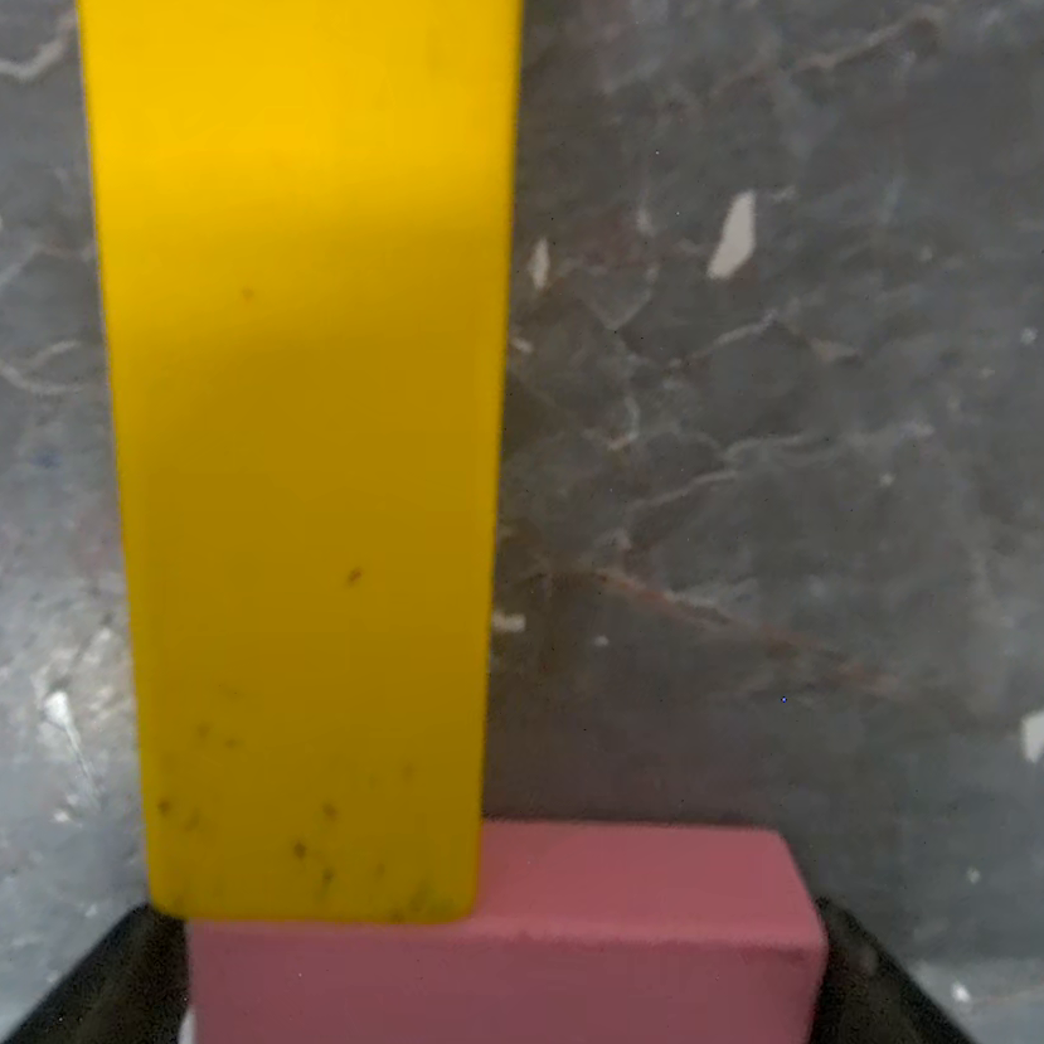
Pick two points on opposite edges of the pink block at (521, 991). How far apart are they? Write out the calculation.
Actual size ≈ 5.9 cm
Opposite edges: (193, 991), (815, 991)
Size in pixels = 815 − 193 = 622 px
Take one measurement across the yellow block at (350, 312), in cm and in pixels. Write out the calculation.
Actual size ≈ 2.9 cm
Opposite edges: (105, 312), (504, 312)
Size in pixels = 504 − 105 = 399 px
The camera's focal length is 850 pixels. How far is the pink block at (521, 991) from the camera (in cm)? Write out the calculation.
Depth = focal length × actual size ÷ size in pixels = 850 × 5.9 ÷ 622 = 8.1 cm
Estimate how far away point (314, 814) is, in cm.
7.4
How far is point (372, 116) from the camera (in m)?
0.06
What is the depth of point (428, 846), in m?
0.08
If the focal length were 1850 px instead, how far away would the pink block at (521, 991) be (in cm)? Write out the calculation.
Depth = focal length × actual size ÷ size in pixels = 1850 × 5.9 ÷ 622 = 17.5 cm
